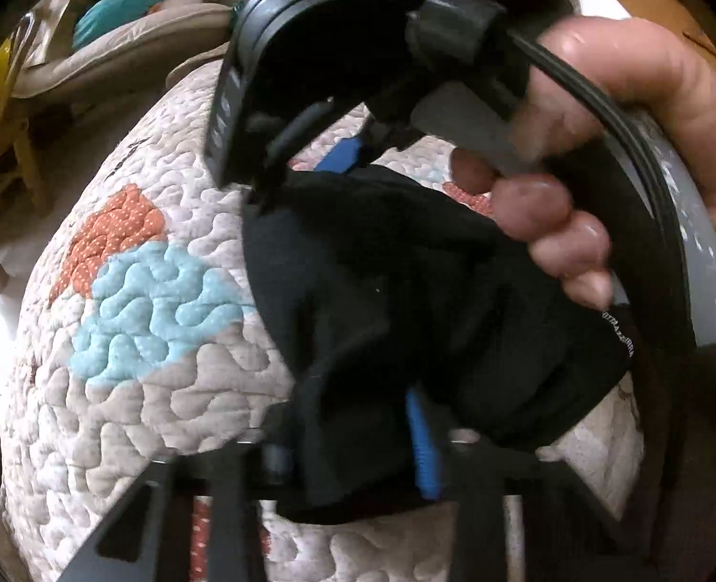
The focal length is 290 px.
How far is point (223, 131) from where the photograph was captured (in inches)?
2.70

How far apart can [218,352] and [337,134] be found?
0.226 m

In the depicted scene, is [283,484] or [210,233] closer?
[283,484]

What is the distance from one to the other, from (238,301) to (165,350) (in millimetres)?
41

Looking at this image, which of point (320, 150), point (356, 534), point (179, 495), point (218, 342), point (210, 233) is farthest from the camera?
point (320, 150)

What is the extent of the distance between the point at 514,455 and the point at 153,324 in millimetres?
145

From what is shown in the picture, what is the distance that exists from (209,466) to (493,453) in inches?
3.11

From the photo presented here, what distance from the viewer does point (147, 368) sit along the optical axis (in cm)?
9.6

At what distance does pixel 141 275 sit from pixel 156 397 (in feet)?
0.210

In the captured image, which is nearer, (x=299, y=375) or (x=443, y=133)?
(x=443, y=133)

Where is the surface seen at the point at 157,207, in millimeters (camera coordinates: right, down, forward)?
(-121, -52, 142)

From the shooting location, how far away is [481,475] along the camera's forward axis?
0.056m

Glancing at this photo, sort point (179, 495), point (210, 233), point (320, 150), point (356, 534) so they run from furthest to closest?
1. point (320, 150)
2. point (210, 233)
3. point (356, 534)
4. point (179, 495)

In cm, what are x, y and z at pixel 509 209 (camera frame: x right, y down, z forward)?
(3.9, -2.1, 6.7)

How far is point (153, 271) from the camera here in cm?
12.1

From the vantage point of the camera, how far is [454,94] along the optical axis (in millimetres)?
63

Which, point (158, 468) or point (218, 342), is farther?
point (218, 342)

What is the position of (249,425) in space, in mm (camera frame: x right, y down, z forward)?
(-41, 51, 98)

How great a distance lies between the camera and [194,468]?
0.208ft

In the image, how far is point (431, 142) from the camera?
1.022 ft

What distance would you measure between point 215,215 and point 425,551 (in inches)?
7.83

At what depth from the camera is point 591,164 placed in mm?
49

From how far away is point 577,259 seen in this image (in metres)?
0.061
